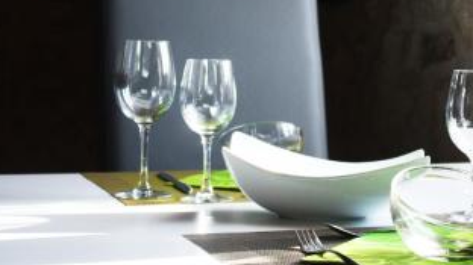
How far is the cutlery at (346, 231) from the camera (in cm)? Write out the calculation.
Opposite edges: (325, 225), (360, 236)
Real size ≈ 4.3 cm
Size in the image = √((360 - 325)² + (236 - 225)²) = 37 px
Focal length ≈ 1120 px
Distance = focal length × real size / size in the image = 1120 × 4.3 / 37 = 130.2 cm
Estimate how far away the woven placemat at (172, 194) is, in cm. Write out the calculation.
Opposite edges: (83, 173), (247, 199)
Real size ≈ 24.7 cm
Size in the image = √((247 - 83)² + (199 - 173)²) = 166 px
Distance = focal length × real size / size in the image = 1120 × 24.7 / 166 = 166.7 cm
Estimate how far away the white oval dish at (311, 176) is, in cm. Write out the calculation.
Opposite edges: (227, 142), (429, 162)
Real size ≈ 25.1 cm
Size in the image = √((429 - 227)² + (162 - 142)²) = 203 px
Distance = focal length × real size / size in the image = 1120 × 25.1 / 203 = 138.5 cm
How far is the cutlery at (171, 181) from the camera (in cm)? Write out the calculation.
Opposite edges: (158, 172), (190, 192)
Real size ≈ 5.7 cm
Size in the image = √((190 - 158)² + (192 - 172)²) = 38 px
Distance = focal length × real size / size in the image = 1120 × 5.7 / 38 = 168.0 cm
